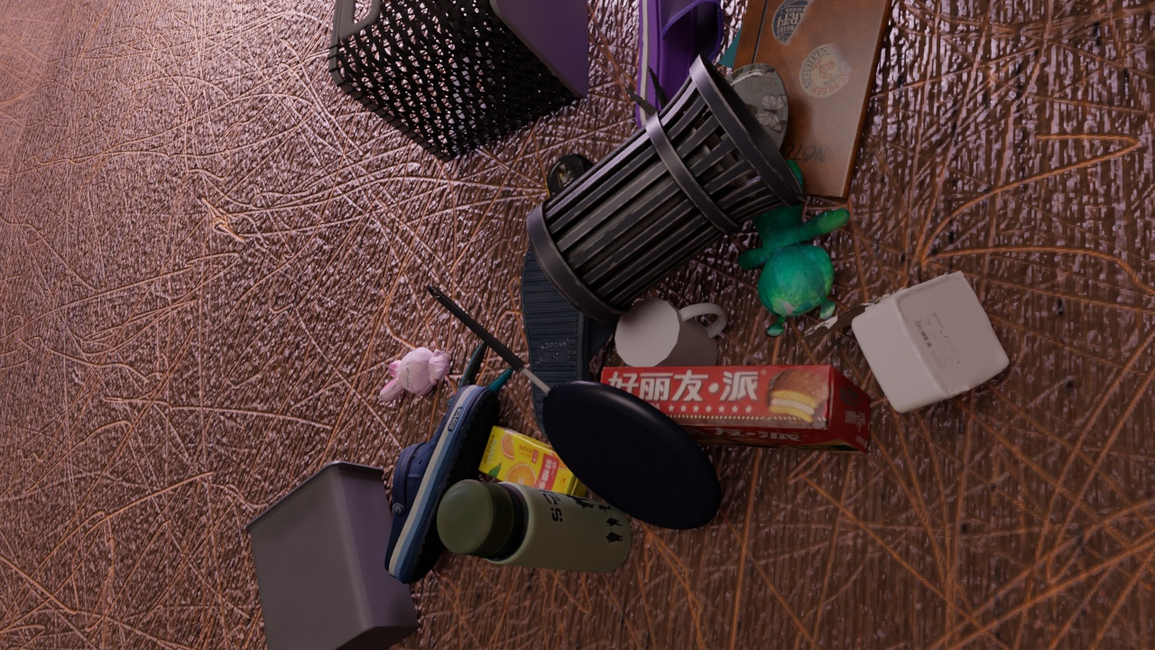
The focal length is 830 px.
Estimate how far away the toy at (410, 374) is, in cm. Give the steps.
Edge pixels: (379, 397), (449, 356)
True size across the line of sight ≈ 10.9 cm
Apparent size = √((449 - 379)² + (397 - 356)²) = 81 px
Depth = focal length × true size / apparent size = 830 × 10.9 / 81 = 111.7 cm
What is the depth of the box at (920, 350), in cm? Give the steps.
Edge pixels: (809, 333), (961, 272)
True size across the line of sight ≈ 14.6 cm
Apparent size = √((961 - 809)² + (333 - 272)²) = 164 px
Depth = focal length × true size / apparent size = 830 × 14.6 / 164 = 73.9 cm
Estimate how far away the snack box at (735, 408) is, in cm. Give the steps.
Edge pixels: (601, 382), (867, 396)
True size across the line of sight ≈ 25.7 cm
Apparent size = √((867 - 601)² + (396 - 382)²) = 266 px
Depth = focal length × true size / apparent size = 830 × 25.7 / 266 = 80.2 cm
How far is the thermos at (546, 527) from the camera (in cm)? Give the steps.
Edge pixels: (436, 517), (631, 535)
True size across the line of sight ≈ 19.3 cm
Apparent size = √((631 - 436)² + (535 - 517)²) = 196 px
Depth = focal length × true size / apparent size = 830 × 19.3 / 196 = 81.7 cm
